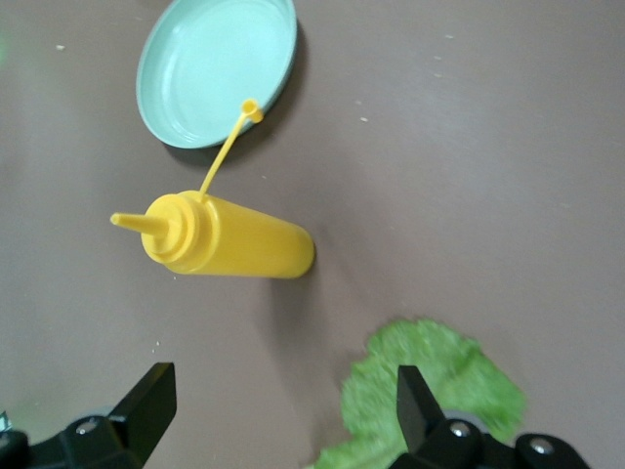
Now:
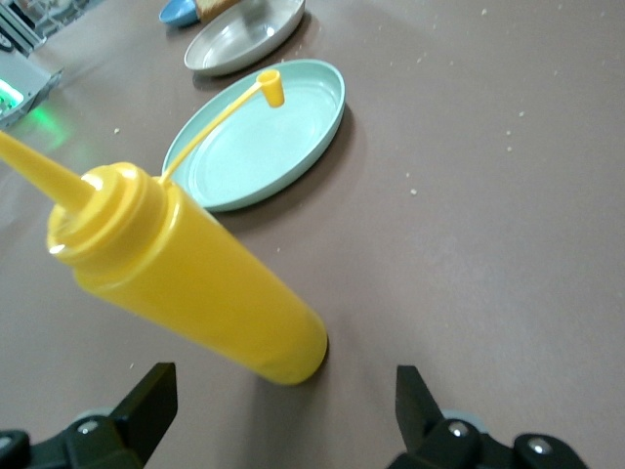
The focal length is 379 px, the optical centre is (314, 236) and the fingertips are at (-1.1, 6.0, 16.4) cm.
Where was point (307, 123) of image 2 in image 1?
[265, 44]
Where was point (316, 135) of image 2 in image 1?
[277, 59]
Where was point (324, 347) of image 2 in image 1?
[313, 251]
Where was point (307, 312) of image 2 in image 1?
[298, 233]
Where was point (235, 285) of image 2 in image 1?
[257, 243]
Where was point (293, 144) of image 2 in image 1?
[258, 69]
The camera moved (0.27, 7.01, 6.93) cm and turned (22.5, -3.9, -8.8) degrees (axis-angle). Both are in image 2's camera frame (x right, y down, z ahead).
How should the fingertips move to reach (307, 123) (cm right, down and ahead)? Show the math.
Match in image 1: (265, 44)
Lens distortion: small
Without the rotation = (265, 44) rotated by (-22.5, 3.9, 8.8) degrees = (311, 204)
Disparity in y = 204 - 123 = 81 px
Pixels from centre = 204 - 236 = -32 px
Depth = (focal length × move down - pixels from centre × move ahead) / disparity = (379 × 7.01 - (-32) × 6.93) / 81 = (2656.79 - (-221.76)) / 81 = 2878.55 / 81 = 35.5 cm
Right of the camera = (x - centre x) × depth / focal length = (307 - 314) × 35.5 / 379 = -0.7 cm
Down from the camera = (y - centre y) × depth / focal length = (123 - 236) × 35.5 / 379 = -10.6 cm
From the fingertips = (right, down, depth) - fingertips = (-0.7, -10.6, 35.5) - (-1.1, 6.0, 16.4) = (0.4, -16.6, 19.1) cm
Between the fingers? no
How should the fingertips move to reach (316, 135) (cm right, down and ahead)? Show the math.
Match in image 1: (277, 59)
Lens distortion: small
Without the rotation = (277, 59) rotated by (-22.5, 3.9, 8.8) degrees = (319, 218)
Disparity in y = 218 - 135 = 83 px
Pixels from centre = 218 - 236 = -18 px
Depth = (focal length × move down - pixels from centre × move ahead) / disparity = (379 × 7.01 - (-18) × 6.93) / 83 = (2656.79 - (-124.74)) / 83 = 2781.53 / 83 = 33.5 cm
Right of the camera = (x - centre x) × depth / focal length = (316 - 314) × 33.5 / 379 = 0.2 cm
Down from the camera = (y - centre y) × depth / focal length = (135 - 236) × 33.5 / 379 = -8.9 cm
From the fingertips = (right, down, depth) - fingertips = (0.2, -8.9, 33.5) - (-1.1, 6.0, 16.4) = (1.3, -14.9, 17.1) cm
Between the fingers? no
